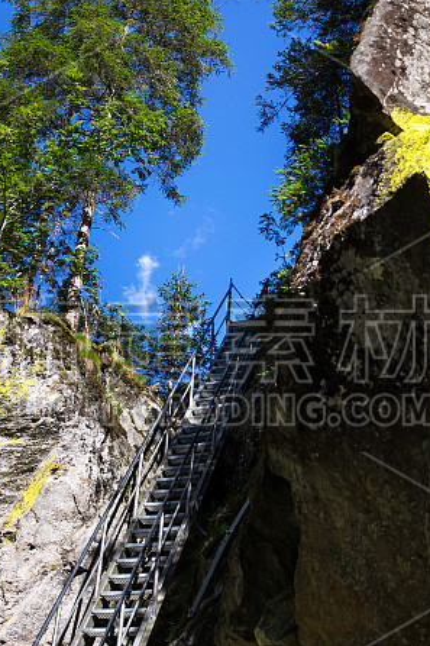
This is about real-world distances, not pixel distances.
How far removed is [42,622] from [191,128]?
40.7 feet

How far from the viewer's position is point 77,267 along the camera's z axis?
1407cm

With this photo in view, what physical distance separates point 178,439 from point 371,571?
23.2 ft

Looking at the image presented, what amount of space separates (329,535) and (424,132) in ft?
9.69

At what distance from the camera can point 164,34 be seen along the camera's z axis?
18.6 meters

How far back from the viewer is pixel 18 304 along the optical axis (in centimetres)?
1350

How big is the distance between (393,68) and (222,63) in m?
14.1

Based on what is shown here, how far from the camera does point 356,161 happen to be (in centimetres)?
608

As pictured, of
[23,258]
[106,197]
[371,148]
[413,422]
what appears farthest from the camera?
[106,197]

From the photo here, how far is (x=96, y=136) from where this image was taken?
48.1 ft

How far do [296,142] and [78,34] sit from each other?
19.6ft

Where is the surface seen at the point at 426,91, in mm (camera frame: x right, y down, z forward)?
(1618, -1763, 5947)

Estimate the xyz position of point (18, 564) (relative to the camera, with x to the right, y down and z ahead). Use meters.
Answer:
(-2.55, 3.12, 9.67)

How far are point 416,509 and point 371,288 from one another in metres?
1.52

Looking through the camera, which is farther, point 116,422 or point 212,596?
point 116,422

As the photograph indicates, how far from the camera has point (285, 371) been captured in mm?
5651

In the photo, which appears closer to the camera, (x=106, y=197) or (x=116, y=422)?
(x=116, y=422)

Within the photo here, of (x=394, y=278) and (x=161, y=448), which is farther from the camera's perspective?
(x=161, y=448)

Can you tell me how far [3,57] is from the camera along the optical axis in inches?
629

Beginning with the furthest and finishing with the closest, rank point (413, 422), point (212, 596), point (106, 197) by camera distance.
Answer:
point (106, 197) > point (212, 596) > point (413, 422)

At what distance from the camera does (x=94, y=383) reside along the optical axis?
38.7 feet

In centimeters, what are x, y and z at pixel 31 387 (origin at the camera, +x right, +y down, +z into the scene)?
(-263, 93, 1083)

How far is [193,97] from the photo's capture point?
19567 mm
